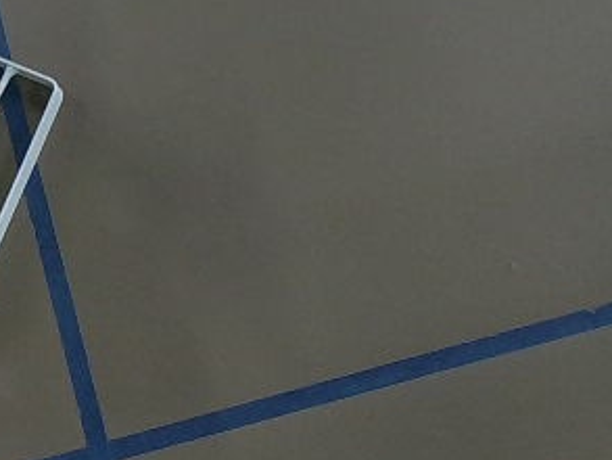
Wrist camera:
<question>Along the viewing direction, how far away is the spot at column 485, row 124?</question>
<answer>470 mm</answer>
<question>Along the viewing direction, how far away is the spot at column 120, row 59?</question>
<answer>469 mm</answer>
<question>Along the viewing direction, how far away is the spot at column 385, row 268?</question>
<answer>458 mm</answer>
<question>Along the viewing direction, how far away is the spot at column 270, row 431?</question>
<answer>445 mm</answer>
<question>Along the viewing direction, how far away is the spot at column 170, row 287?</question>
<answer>454 mm</answer>
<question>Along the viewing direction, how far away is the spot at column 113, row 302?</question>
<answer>452 mm</answer>
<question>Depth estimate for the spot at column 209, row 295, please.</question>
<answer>453 mm</answer>
